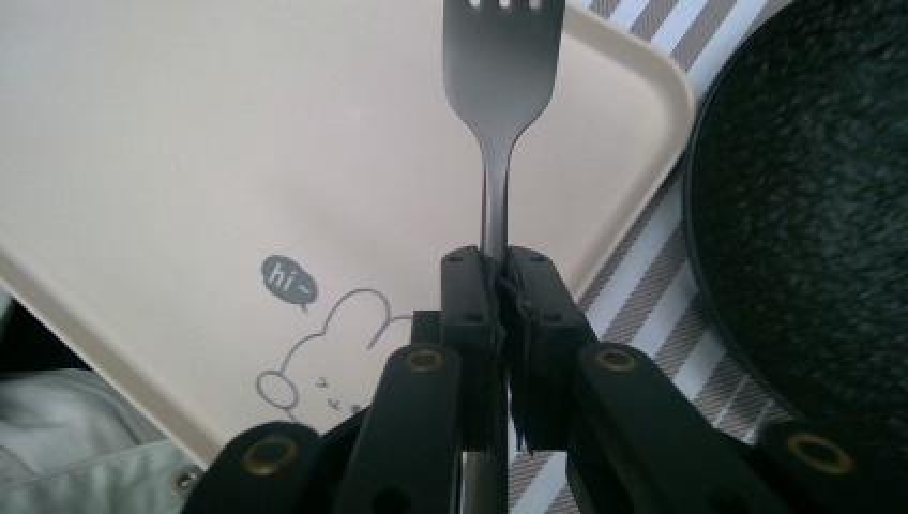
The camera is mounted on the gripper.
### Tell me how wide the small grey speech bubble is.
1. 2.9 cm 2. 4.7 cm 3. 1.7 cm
3. 1.7 cm

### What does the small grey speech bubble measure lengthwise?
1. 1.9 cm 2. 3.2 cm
2. 3.2 cm

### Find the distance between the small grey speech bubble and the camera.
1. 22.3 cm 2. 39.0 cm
1. 22.3 cm

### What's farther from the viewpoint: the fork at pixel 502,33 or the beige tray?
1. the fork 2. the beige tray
2. the beige tray

